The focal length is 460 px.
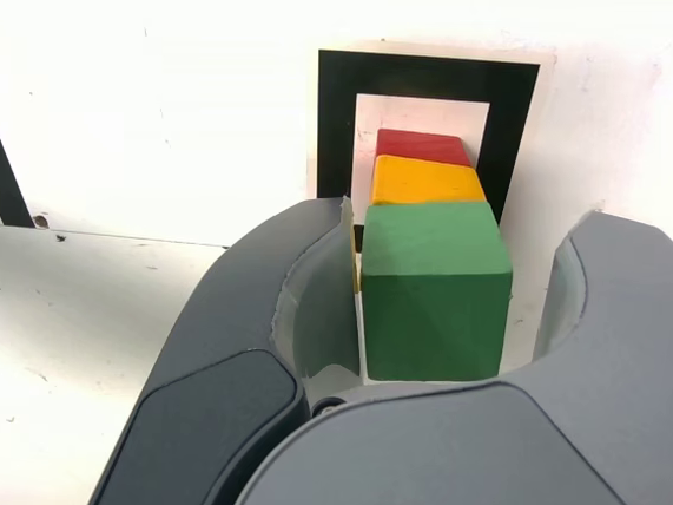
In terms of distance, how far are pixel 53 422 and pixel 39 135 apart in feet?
0.863

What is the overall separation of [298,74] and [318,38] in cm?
1.9

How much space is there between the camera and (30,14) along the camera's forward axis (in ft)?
0.683

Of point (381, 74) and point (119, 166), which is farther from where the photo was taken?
point (119, 166)

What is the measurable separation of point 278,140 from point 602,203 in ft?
0.546

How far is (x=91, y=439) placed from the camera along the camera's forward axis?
39.5cm

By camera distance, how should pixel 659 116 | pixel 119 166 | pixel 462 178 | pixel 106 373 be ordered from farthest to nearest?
pixel 106 373
pixel 119 166
pixel 659 116
pixel 462 178

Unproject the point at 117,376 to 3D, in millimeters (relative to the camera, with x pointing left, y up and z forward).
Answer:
(163, -92, 344)

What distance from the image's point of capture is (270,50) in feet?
0.674

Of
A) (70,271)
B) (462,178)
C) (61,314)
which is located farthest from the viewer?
(61,314)

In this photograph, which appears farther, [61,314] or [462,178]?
[61,314]

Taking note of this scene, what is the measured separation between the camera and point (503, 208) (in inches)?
9.29

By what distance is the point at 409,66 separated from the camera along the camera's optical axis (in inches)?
7.98

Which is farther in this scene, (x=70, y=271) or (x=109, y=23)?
(x=70, y=271)

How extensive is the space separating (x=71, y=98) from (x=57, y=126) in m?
0.019

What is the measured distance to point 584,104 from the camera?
0.667 feet

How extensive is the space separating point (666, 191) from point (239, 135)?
213 mm

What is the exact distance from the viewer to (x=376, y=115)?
216 mm

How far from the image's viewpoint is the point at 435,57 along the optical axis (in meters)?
0.199

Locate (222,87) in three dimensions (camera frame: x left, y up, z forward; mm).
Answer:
(54, 78, 217)

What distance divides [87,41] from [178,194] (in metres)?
0.082

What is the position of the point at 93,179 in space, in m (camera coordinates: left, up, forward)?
(0.133, 0.040, 0.253)

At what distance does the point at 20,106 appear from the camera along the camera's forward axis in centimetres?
23.4
